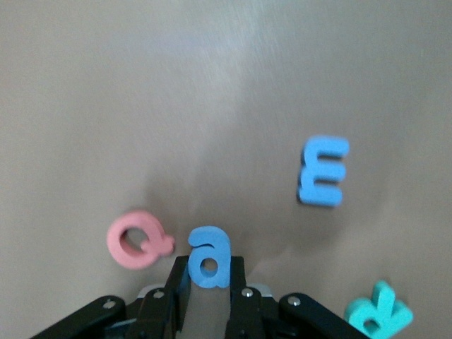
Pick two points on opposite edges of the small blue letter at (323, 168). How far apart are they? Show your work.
True span ≈ 3.8 cm
Edges: (319, 204), (328, 136)
Span in pixels = √((328 - 319)² + (204 - 136)²) = 69 px
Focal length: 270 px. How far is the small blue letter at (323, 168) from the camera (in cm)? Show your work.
Distance from the camera = focal length · true span / span in pixels = 270 · 3.8 / 69 = 14.9 cm
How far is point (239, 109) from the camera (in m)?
0.156
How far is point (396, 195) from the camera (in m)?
0.158
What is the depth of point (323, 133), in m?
0.156
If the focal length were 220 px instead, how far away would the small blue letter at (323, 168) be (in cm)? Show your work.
Distance from the camera = focal length · true span / span in pixels = 220 · 3.8 / 69 = 12.1 cm
